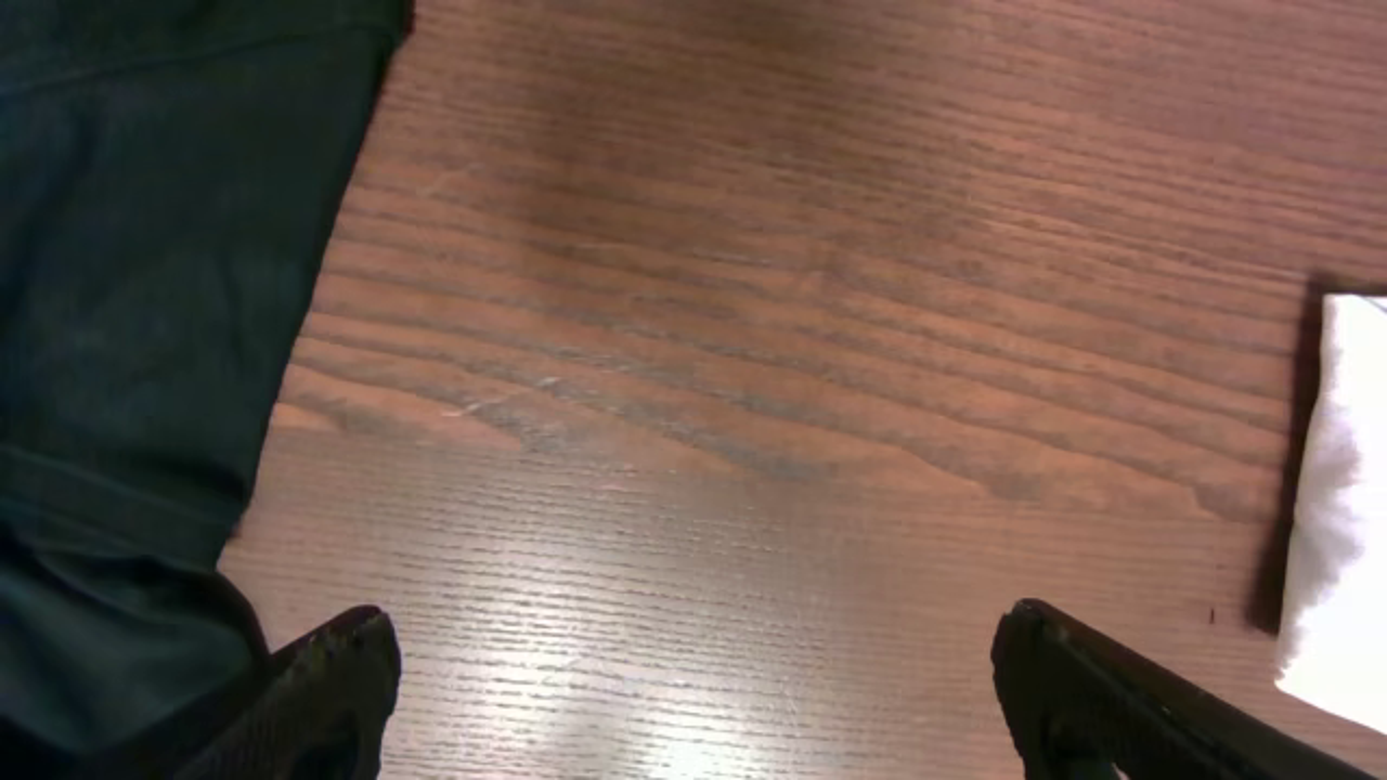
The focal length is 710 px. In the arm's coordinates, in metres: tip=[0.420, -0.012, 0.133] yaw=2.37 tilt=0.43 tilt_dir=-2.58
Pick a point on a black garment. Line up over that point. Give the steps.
Black garment: at (185, 105)
Going straight down, the gripper lands at: (649, 473)
Gap right in the image: about -0.142 m
Gap up in the image: about 0.113 m
Image right, in the arm's axes = (cos(yaw), sin(yaw)) = (cos(2.37), sin(2.37)) = (-0.717, 0.697)
Image up, in the arm's axes = (-sin(yaw), cos(yaw)) = (-0.697, -0.717)
Move = gap right * image right + gap up * image up = -0.142 * (-0.717, 0.697) + 0.113 * (-0.697, -0.717) = (0.023, -0.180) m
Goal = tip + move = (0.420, -0.012) + (0.023, -0.180) = (0.443, -0.192) m
Distance to move = sqrt(0.023^2 + (-0.180)^2) = 0.181 m
Lined up already (within 0.02 m)? 0.181 >= 0.02, so no
